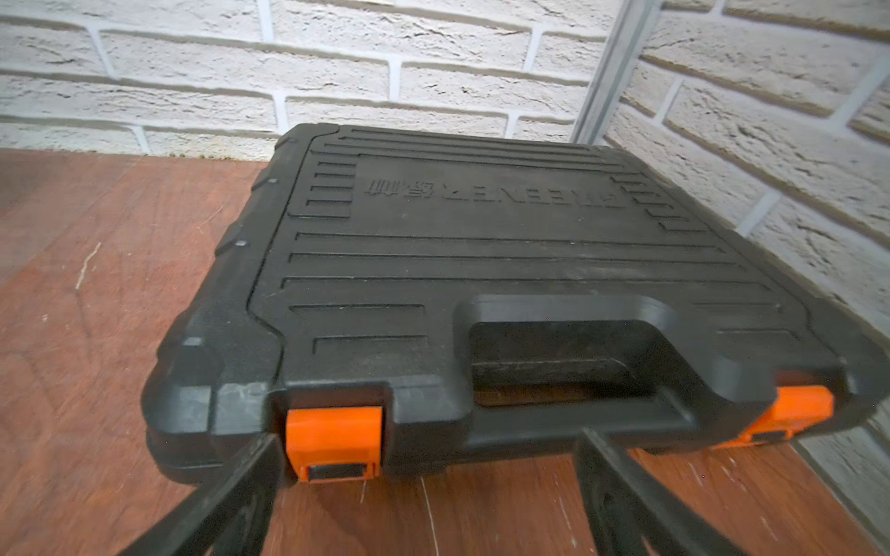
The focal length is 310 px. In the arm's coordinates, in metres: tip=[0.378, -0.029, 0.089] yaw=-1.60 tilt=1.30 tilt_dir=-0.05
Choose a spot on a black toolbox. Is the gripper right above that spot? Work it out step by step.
Black toolbox: pixel (481, 250)
Spot straight below the gripper: (417, 523)
Offset right in the picture ≈ 0.029 m
Offset up in the picture ≈ 0.109 m
Picture right, in the arm's axes = (cos(yaw), sin(yaw)) = (cos(-1.60), sin(-1.60)) = (-0.029, -1.000)
Picture up, in the arm's axes = (-sin(yaw), cos(yaw)) = (1.000, -0.029)
Move = offset right * picture right + offset up * picture up = 0.029 * (-0.029, -1.000) + 0.109 * (1.000, -0.029) = (0.108, -0.032) m
Target = tip + move = (0.378, -0.029) + (0.108, -0.032) = (0.486, -0.061) m
Length of the move = sqrt(0.108^2 + (-0.032)^2) = 0.113 m
Lined up (within 0.02 m)? 0.113 >= 0.02, so no
